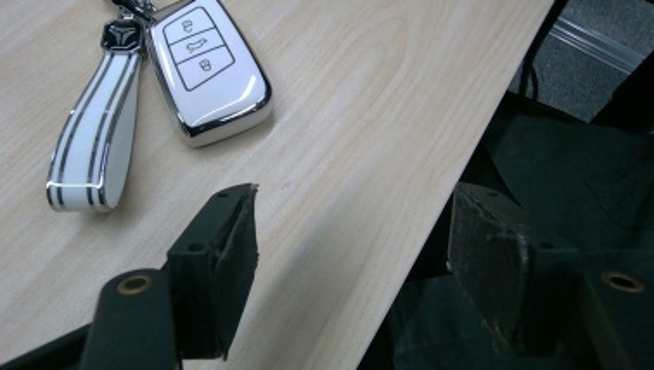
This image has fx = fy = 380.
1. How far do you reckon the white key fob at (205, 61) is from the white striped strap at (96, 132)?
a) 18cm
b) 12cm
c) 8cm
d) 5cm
d) 5cm
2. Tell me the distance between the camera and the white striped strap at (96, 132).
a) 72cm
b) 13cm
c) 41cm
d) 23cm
b) 13cm
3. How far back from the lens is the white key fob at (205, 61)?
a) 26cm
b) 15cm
b) 15cm
